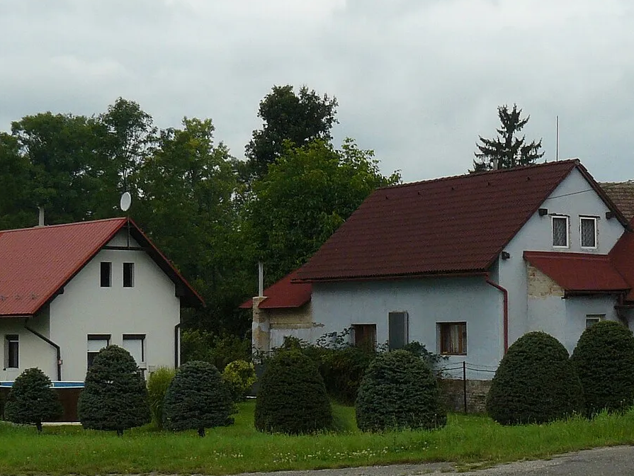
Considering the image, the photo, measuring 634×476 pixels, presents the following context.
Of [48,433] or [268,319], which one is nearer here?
[48,433]

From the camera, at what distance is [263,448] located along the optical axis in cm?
1751

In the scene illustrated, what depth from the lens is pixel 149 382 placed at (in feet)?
108

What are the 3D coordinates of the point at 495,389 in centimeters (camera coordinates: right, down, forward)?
(315, 268, 2198)

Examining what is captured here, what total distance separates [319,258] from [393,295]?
4.29 meters

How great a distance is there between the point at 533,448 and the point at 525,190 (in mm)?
25748

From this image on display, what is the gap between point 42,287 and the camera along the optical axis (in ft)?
138

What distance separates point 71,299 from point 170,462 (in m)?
27.0

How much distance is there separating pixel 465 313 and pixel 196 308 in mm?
13897

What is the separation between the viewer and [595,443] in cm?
1601

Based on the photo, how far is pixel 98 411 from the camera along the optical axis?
1076 inches

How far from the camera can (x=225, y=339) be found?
48159 millimetres

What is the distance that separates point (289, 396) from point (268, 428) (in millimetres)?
762

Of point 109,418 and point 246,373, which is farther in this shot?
point 246,373

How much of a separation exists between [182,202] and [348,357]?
3844 centimetres

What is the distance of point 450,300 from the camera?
39439 millimetres

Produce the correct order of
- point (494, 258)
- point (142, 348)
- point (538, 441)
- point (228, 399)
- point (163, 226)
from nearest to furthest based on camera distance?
point (538, 441) → point (228, 399) → point (494, 258) → point (142, 348) → point (163, 226)

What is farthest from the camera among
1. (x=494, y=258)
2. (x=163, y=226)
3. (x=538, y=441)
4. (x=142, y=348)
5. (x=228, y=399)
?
(x=163, y=226)

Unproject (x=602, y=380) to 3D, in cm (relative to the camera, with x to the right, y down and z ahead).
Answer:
(502, 250, 2184)

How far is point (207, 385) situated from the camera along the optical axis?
25.6 m

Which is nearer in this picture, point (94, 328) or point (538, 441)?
point (538, 441)

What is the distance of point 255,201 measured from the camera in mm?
63306

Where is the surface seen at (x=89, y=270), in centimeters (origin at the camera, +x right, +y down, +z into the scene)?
(-776, 110, 4342)
